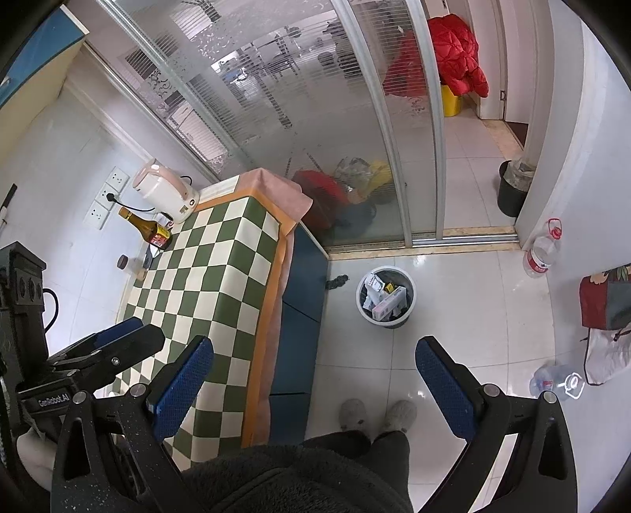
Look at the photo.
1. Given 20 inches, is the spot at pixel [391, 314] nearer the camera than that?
No.
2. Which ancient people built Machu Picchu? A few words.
The Inca
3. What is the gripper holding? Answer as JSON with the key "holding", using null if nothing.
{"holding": null}
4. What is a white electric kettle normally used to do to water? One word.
Boil
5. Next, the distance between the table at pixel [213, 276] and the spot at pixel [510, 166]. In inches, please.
57.7
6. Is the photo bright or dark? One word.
Bright
